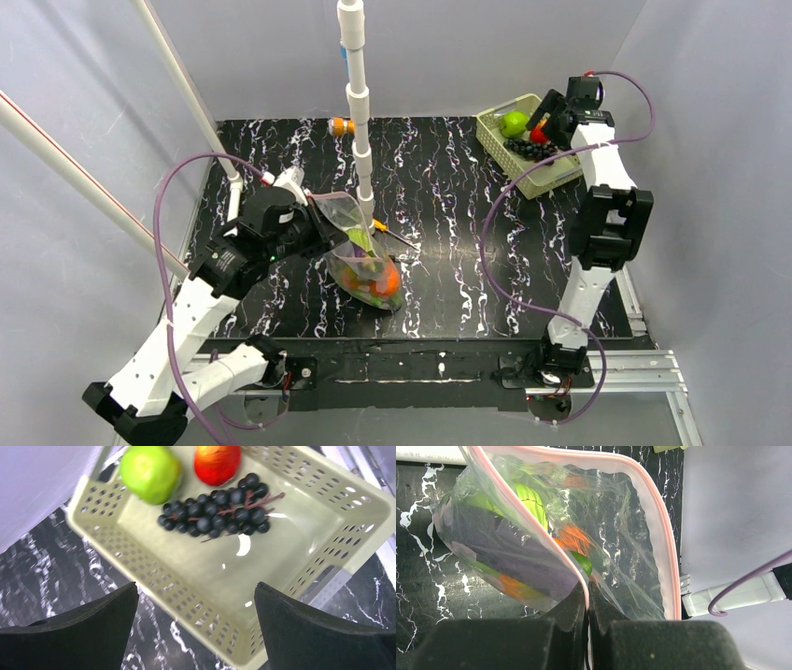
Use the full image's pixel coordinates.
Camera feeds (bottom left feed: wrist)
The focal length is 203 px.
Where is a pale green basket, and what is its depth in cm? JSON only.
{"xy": [187, 591], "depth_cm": 29.1}
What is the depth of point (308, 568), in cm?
24.1
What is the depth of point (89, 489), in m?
0.252
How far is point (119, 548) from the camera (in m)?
0.274
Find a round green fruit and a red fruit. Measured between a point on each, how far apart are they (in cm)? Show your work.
Round green fruit: at (151, 471), depth ≈ 23.1 cm
Red fruit: at (217, 462), depth ≈ 22.3 cm
Gap in the image plane ≈ 7.6 cm
Depth gap = 23.1 - 22.3 = 0.8 cm
Total distance = √(gap in the image plane² + depth gap²) = √(7.6² + 0.8²) = 7.6 cm
